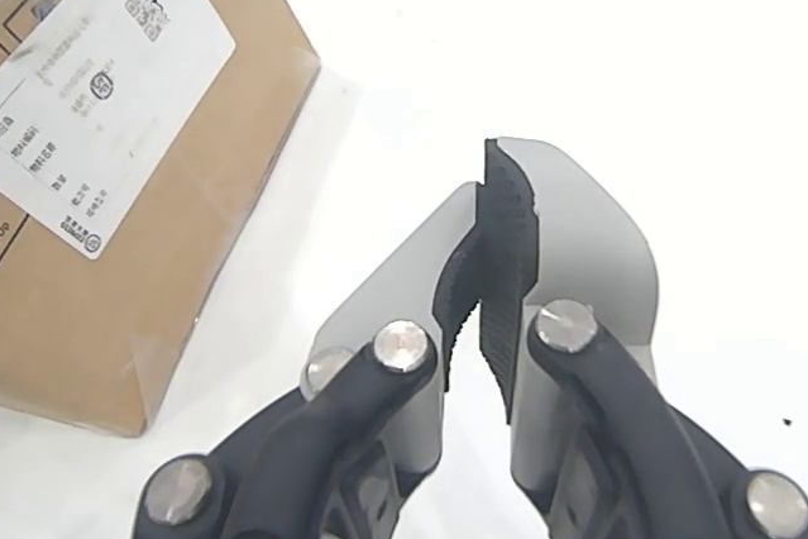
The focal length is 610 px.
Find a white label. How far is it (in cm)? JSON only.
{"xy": [77, 119], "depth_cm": 23.3}
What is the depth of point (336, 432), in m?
0.073
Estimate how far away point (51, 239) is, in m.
0.225
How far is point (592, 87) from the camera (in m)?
0.330
